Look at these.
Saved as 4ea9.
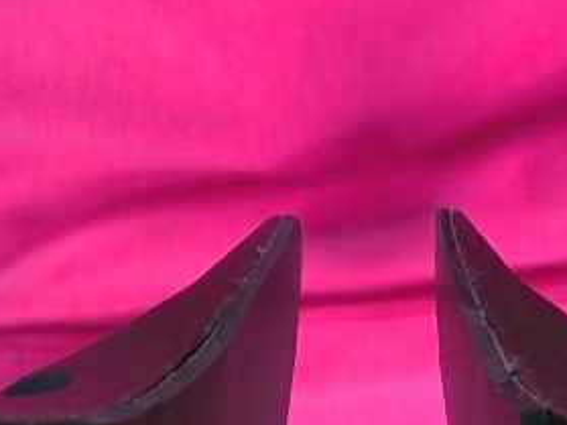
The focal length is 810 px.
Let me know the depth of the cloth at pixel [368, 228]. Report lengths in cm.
18.7 cm or so.

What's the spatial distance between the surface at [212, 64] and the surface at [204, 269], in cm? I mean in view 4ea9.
Approximately 5.4 cm.

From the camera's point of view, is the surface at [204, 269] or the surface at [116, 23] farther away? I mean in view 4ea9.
The surface at [204, 269].

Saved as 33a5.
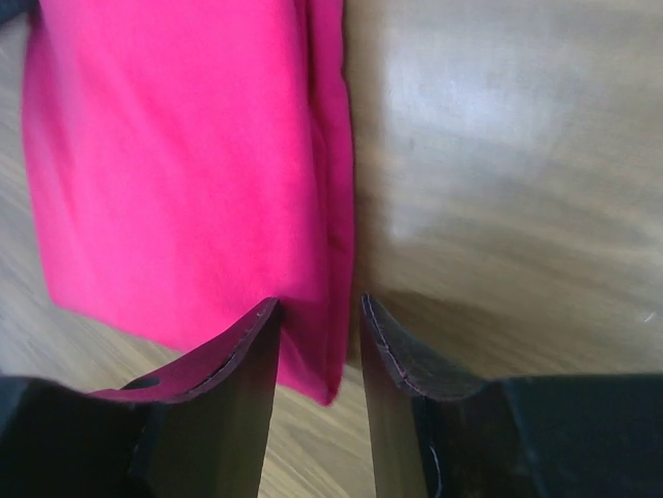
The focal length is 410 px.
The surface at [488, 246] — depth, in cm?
Roughly 12.9 cm.

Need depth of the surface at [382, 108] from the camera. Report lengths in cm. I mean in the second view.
Its depth is about 14.0 cm.

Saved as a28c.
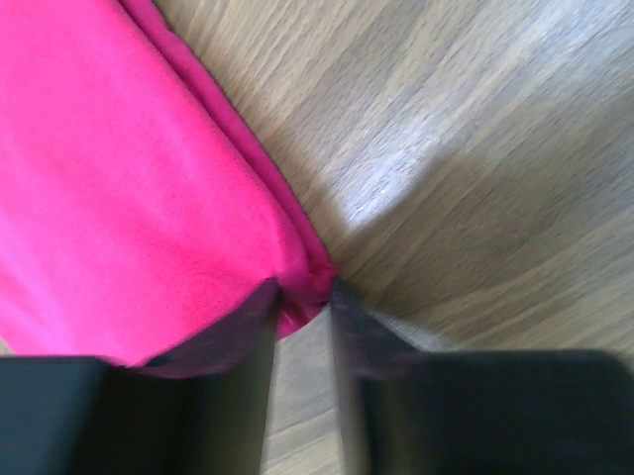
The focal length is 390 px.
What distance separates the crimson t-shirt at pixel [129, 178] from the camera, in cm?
16.1 cm.

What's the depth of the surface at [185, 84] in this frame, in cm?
The camera is 14.4 cm from the surface at [185, 84].

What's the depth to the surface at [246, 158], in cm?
I'd estimate 14.7 cm.

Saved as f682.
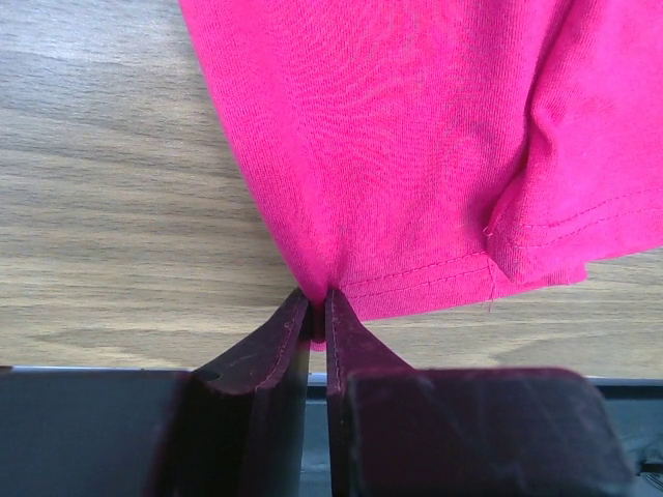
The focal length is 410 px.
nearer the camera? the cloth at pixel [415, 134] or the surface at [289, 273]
The cloth at pixel [415, 134] is closest.

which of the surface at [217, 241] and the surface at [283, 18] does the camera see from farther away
The surface at [217, 241] is farther.

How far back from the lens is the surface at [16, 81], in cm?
Depth: 9.6 cm.

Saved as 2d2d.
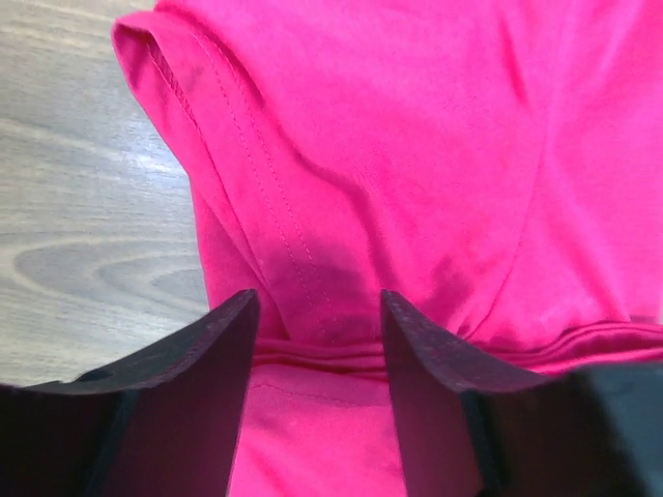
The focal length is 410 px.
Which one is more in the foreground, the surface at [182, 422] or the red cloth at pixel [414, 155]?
The surface at [182, 422], by the look of it.

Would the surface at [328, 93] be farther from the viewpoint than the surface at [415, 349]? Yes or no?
yes

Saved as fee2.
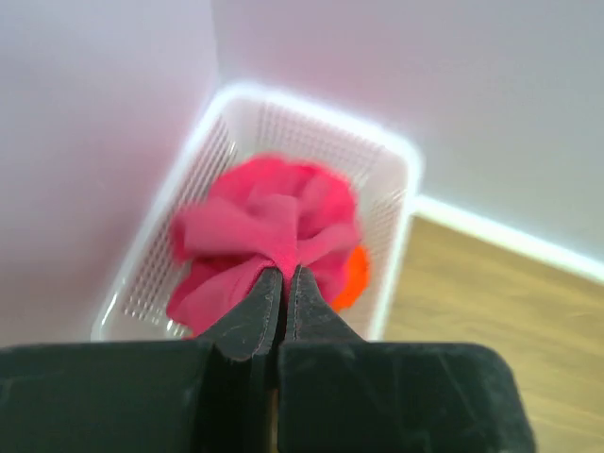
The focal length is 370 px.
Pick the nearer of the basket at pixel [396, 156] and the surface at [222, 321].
I'd say the surface at [222, 321].

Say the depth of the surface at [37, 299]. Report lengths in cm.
Looks like 26.7 cm.

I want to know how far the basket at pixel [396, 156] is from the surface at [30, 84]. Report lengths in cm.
They're about 37.6 cm apart.

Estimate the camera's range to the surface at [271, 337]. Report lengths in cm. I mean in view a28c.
Maybe 12.7 cm.

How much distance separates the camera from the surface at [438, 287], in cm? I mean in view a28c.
I'd say 13.4 cm.

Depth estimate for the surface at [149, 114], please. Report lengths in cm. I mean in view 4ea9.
The camera is 17.7 cm from the surface at [149, 114].

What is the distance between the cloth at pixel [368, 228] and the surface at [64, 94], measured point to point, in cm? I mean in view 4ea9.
Close to 7.3 cm.

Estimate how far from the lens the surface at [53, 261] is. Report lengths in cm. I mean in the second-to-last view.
17.0 cm or so.

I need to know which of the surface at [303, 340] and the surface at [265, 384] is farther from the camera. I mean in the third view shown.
It's the surface at [303, 340].

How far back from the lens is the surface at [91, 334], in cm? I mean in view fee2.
Estimated at 35.6 cm.

